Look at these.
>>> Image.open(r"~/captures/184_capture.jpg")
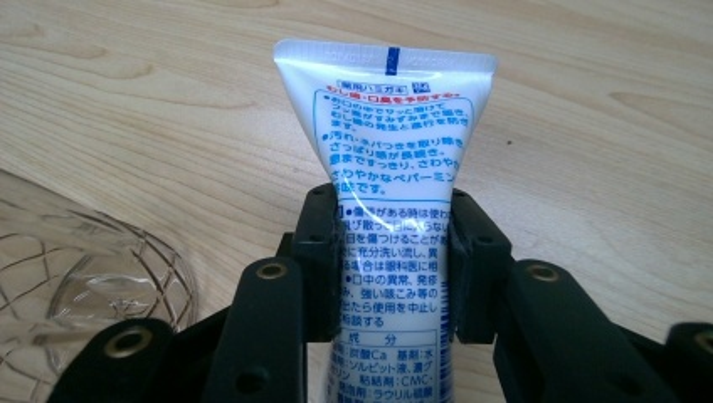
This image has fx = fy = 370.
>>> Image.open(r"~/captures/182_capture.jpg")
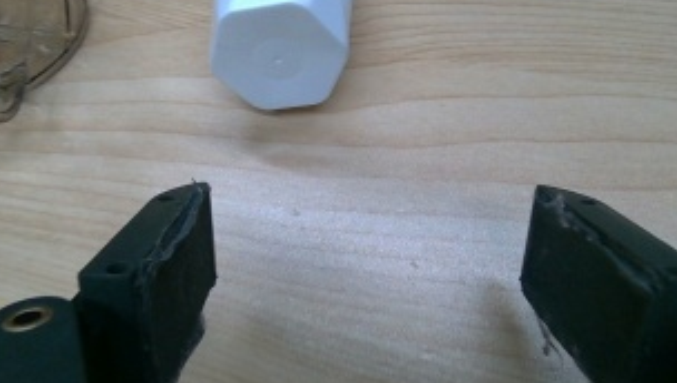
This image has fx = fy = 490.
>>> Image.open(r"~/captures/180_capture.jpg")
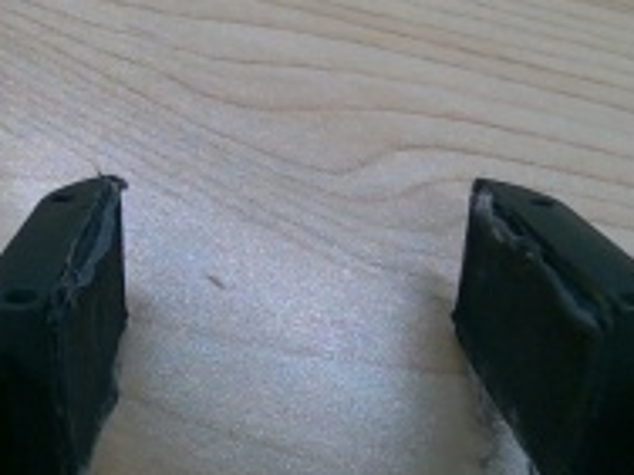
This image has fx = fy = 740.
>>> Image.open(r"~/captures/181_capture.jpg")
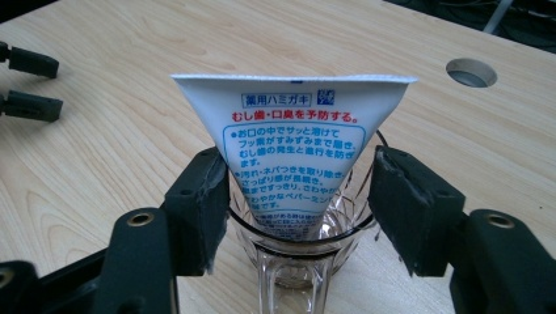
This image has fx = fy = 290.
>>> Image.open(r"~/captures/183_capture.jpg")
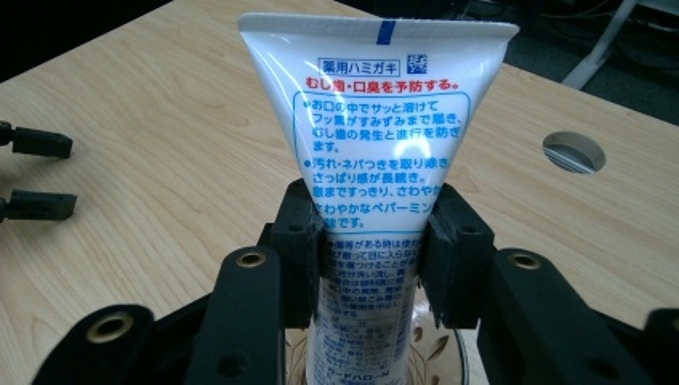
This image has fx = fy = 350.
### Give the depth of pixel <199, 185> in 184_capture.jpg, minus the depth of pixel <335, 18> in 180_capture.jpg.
3.2 centimetres

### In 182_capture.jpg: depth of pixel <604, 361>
approx. 7.4 centimetres

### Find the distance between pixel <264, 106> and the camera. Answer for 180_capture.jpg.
approx. 12.7 centimetres

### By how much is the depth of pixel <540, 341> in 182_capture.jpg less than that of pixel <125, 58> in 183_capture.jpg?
31.7 centimetres

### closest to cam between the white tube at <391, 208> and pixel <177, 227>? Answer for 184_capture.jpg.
the white tube at <391, 208>

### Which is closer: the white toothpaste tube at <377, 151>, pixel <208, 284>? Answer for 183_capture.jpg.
the white toothpaste tube at <377, 151>

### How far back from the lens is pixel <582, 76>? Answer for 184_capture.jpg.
approx. 16.8 centimetres

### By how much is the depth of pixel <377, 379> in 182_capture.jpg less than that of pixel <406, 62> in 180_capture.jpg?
2.7 centimetres

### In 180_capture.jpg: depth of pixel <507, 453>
approx. 10.4 centimetres

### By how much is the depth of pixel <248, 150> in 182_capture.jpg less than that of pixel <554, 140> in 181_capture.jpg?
10.6 centimetres

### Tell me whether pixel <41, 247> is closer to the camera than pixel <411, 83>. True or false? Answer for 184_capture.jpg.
false

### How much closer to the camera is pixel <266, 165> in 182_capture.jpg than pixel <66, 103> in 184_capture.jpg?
5.7 centimetres

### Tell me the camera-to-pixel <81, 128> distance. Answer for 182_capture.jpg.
approx. 14.8 centimetres

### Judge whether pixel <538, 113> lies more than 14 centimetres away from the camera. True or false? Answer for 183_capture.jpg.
true

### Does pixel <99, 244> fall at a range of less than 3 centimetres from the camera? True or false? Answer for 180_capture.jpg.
false

